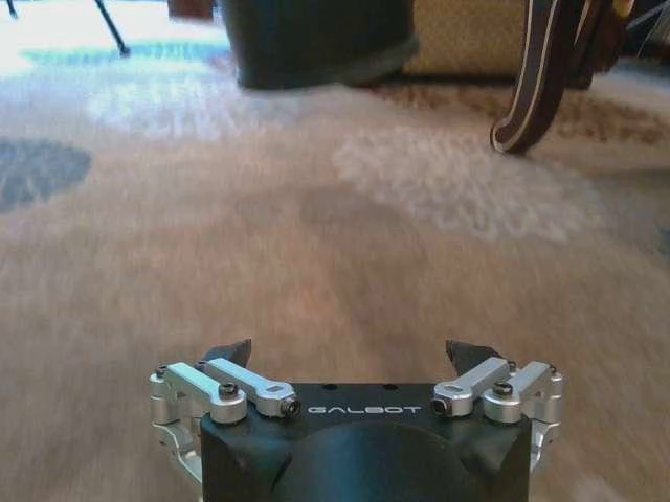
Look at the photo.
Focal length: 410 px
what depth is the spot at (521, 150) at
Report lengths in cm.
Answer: 79.9 cm
